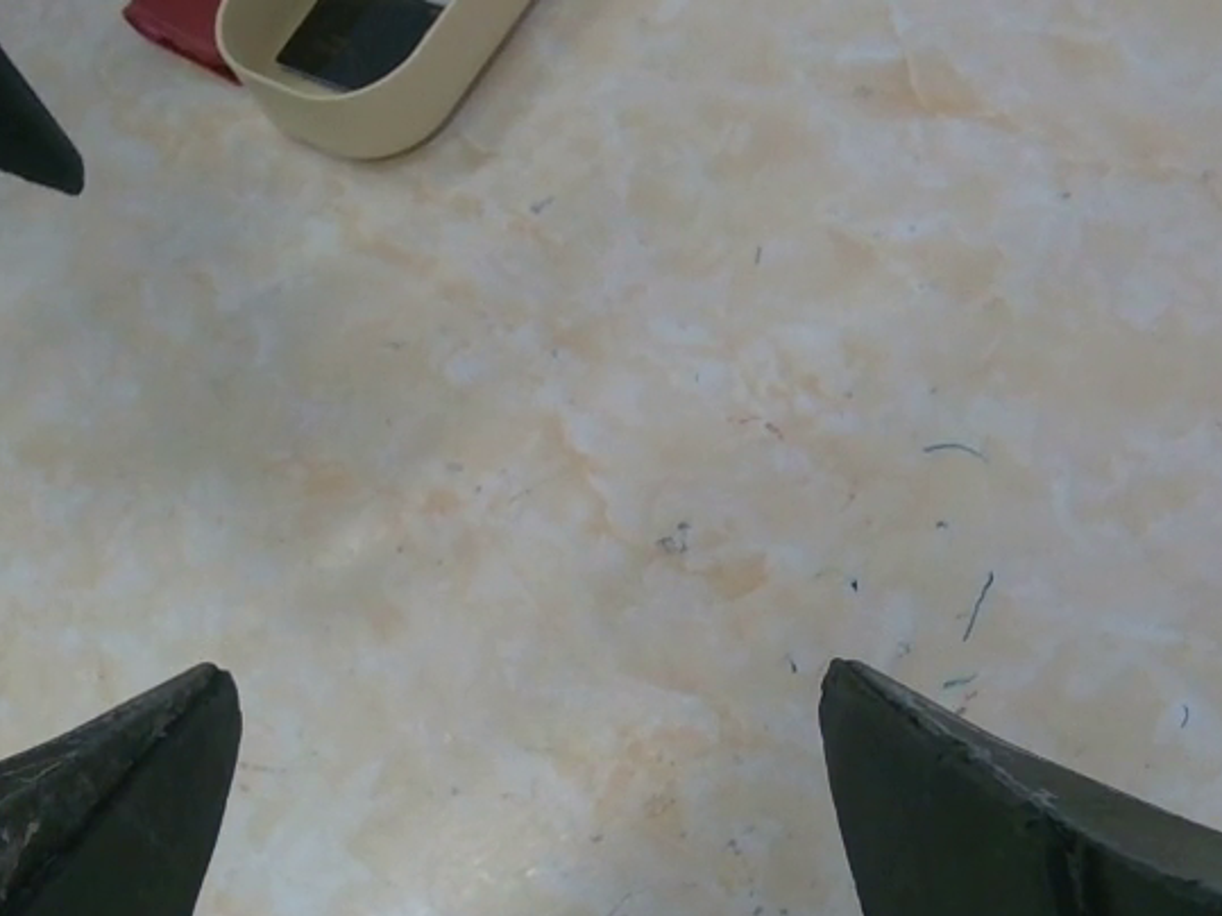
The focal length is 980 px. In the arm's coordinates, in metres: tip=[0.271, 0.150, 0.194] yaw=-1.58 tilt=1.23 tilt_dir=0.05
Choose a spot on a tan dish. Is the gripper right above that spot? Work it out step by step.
Tan dish: pixel (386, 114)
Spot straight below the gripper: (635, 805)
Error right in the image ≈ -0.089 m
Error up in the image ≈ 0.268 m
Image right, in the arm's axes = (cos(yaw), sin(yaw)) = (cos(-1.58), sin(-1.58)) = (-0.009, -1.000)
Image up, in the arm's axes = (-sin(yaw), cos(yaw)) = (1.000, -0.009)
Move = error right · image right + error up · image up = -0.089 · (-0.009, -1.000) + 0.268 · (1.000, -0.009) = (0.269, 0.087) m
Goal = tip + move = (0.271, 0.150) + (0.269, 0.087) = (0.540, 0.237) m
Length of the move = √(0.269² + 0.087²) = 0.283 m
Lined up (within 0.02 m)? 0.283 ≥ 0.02, so no
